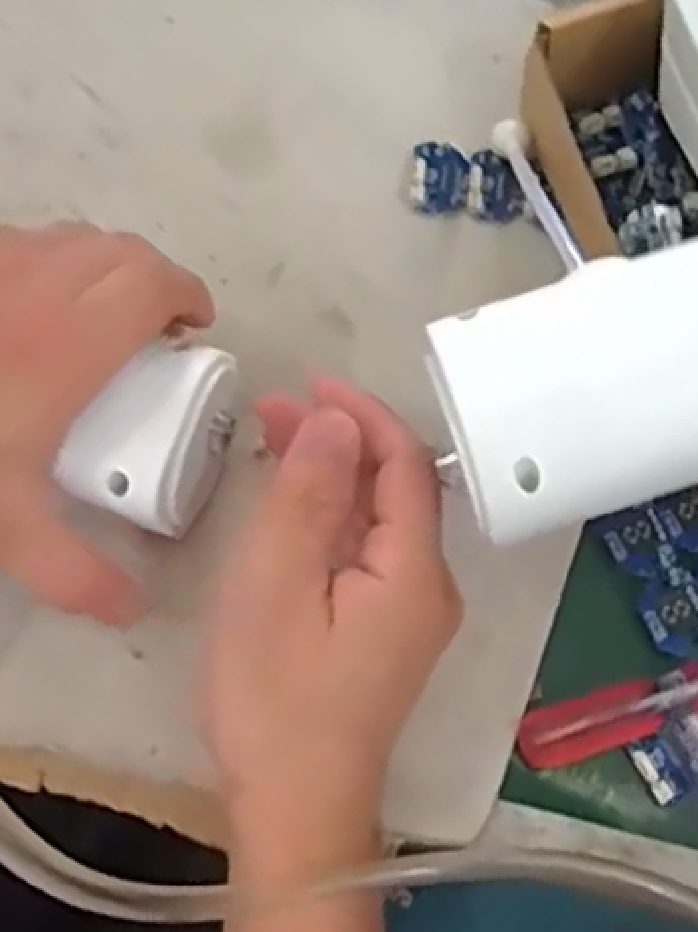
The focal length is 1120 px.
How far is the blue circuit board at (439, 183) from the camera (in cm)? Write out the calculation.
Edges: (437, 142), (437, 215)
Actual size ≈ 2.8 cm
Apparent size = 215 - 142 = 73 px
Depth = focal length × actual size / apparent size = 1120 × 2.8 / 73 = 43.0 cm
